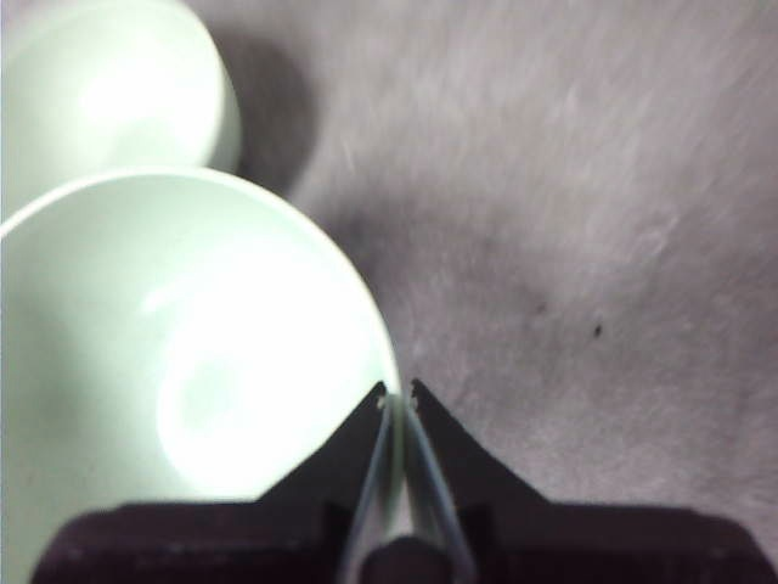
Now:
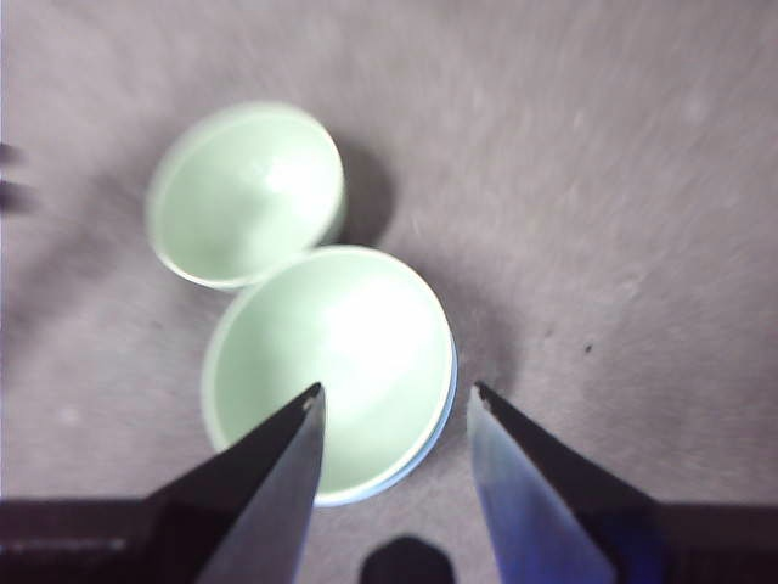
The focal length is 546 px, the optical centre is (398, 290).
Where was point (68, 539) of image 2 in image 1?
on the gripper
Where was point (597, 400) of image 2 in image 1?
[612, 407]
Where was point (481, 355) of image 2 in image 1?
[445, 344]
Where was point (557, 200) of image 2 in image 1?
[548, 111]
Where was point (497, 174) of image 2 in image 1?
[462, 76]
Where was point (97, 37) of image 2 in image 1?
out of view
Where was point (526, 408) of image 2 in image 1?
[511, 419]
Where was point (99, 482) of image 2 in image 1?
out of view
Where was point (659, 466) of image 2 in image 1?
[702, 502]
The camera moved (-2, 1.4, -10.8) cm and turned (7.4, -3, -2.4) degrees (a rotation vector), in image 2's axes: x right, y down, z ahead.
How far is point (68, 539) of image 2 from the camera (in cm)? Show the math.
Same point in image 1: it moves with the camera, so can't triangulate
Estimated depth ~ 5.3 cm
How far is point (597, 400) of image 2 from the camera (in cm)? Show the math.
Same point in image 1: (612, 407)
Lens distortion: small
Without the rotation = (612, 407) rotated by (-7.4, 3, 2.4) degrees = (648, 497)
Shift in y = 497 - 400 = 97 px
Pixels from centre = 497 - 290 = 207 px
Depth = (focal length * move down - pixels from centre * move ahead) / shift = (546 * 1.4 - 207 * (-10.8)) / 97 = (764.4 - (-2235.6)) / 97 = 3000 / 97 = 30.9 cm
